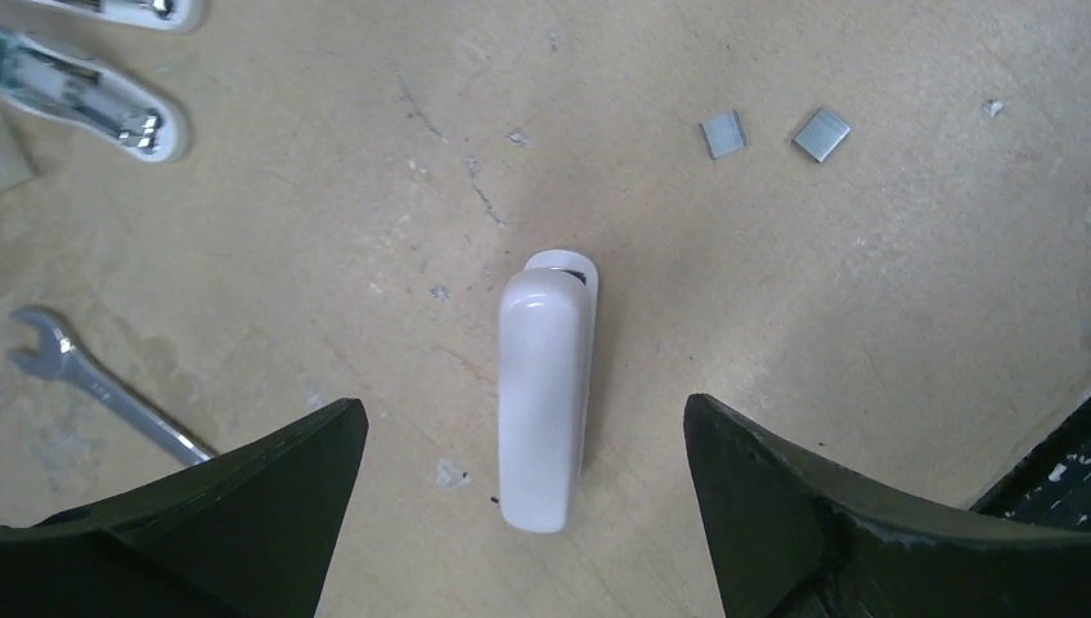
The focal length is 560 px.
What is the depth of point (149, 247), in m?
0.251
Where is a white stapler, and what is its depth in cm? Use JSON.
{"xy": [548, 386], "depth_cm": 18.0}
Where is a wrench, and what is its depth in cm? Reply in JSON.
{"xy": [90, 381], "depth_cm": 27.0}
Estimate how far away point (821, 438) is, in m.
0.222
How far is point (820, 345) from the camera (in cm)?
21.3
